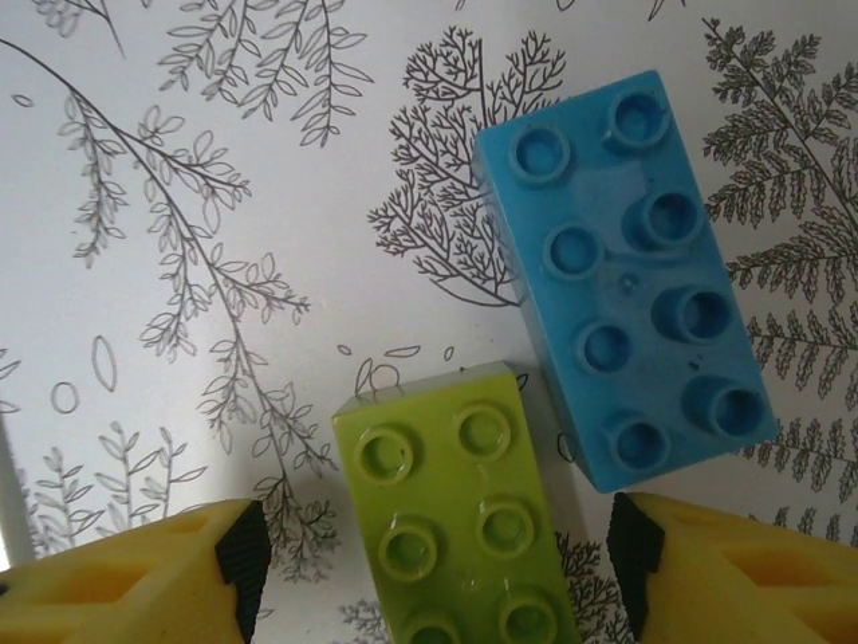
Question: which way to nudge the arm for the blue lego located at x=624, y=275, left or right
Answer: right

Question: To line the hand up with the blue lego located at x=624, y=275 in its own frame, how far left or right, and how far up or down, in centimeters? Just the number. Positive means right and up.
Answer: [3.0, 4.3]

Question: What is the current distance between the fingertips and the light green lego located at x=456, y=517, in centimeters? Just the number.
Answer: 0.8

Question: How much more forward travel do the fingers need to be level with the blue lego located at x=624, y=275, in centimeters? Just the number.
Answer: 1.0

